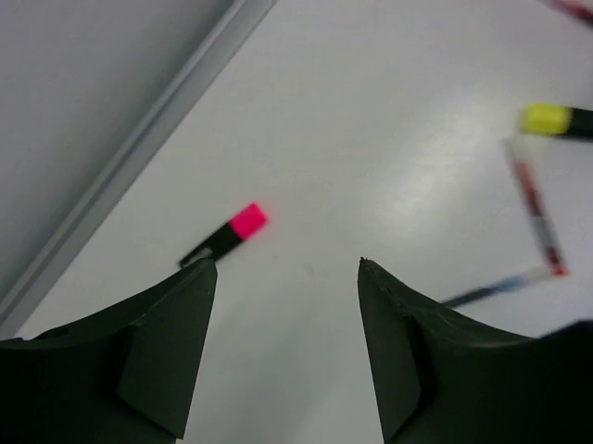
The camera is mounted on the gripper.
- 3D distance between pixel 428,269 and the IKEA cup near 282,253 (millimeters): Not in view
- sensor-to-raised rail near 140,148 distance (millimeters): 414
